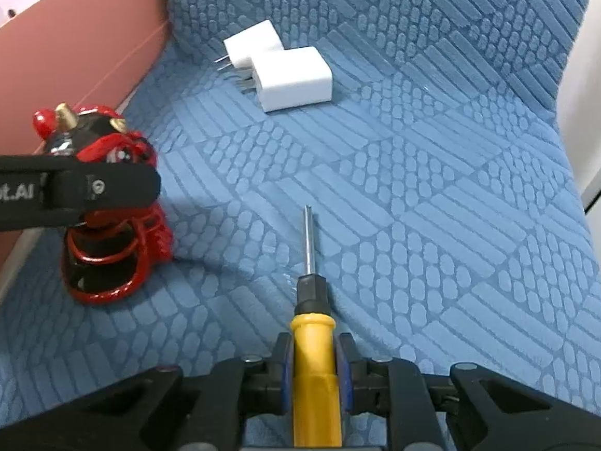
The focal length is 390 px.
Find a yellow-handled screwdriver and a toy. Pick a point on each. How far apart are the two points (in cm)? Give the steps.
Yellow-handled screwdriver: pixel (315, 396), depth ≈ 12.2 cm
Toy: pixel (111, 255), depth ≈ 16.7 cm
Gap across the image ≈ 10.9 cm
Depth gap = 16.7 − 12.2 = 4.5 cm
Distance = √(gap across the image² + depth gap²) = √(10.9² + 4.5²) = 11.8 cm
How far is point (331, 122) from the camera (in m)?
0.27
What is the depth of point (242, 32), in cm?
28.7
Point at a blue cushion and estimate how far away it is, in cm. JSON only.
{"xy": [433, 171], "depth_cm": 24.2}
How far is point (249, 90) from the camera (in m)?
0.29
